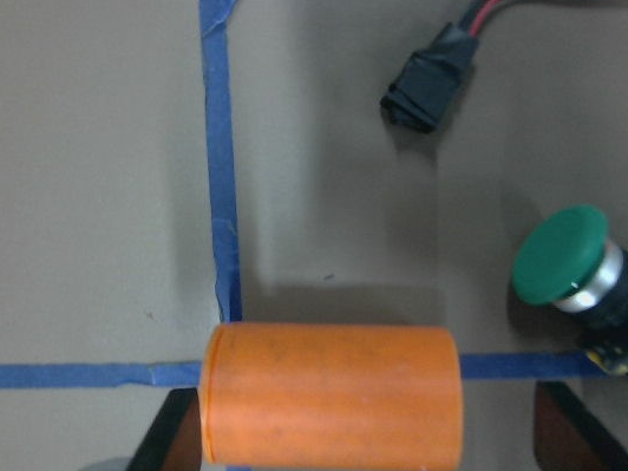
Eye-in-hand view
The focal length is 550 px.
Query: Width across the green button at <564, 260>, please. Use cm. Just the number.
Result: 3.8
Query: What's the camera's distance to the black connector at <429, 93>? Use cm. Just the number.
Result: 18.7
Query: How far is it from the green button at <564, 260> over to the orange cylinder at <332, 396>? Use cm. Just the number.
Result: 8.4
